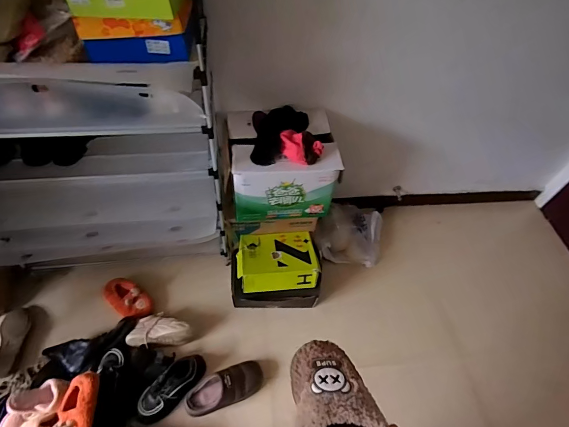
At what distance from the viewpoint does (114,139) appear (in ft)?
3.721

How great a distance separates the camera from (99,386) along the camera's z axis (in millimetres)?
1155

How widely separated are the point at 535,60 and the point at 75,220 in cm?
193.1

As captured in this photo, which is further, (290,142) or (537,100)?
(537,100)

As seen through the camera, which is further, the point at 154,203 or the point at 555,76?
the point at 555,76

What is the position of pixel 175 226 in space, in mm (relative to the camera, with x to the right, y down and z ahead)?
(-377, 43, 1198)

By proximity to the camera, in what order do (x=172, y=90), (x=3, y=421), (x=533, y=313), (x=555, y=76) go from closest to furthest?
(x=172, y=90), (x=3, y=421), (x=555, y=76), (x=533, y=313)

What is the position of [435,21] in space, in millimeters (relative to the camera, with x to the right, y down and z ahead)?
(739, -939, 1700)

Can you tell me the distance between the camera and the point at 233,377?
4.104ft

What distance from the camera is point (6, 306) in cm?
144.2

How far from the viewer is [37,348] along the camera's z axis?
134.7 cm

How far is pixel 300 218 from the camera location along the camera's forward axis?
4.563ft

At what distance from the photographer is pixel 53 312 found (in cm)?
141.3

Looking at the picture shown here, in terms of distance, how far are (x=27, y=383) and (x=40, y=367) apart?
5.7 centimetres

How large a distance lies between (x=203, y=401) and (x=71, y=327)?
0.631 meters

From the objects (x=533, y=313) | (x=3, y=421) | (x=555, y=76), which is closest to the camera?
(x=3, y=421)

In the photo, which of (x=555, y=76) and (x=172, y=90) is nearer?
(x=172, y=90)

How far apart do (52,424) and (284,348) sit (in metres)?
0.851

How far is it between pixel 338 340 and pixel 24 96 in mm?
1504

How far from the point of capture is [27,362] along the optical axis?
4.323 feet

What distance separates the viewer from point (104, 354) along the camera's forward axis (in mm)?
1275

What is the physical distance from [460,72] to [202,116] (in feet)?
4.653

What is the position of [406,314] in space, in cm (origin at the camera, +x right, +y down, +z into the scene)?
(61.6, 50.7, 175.4)
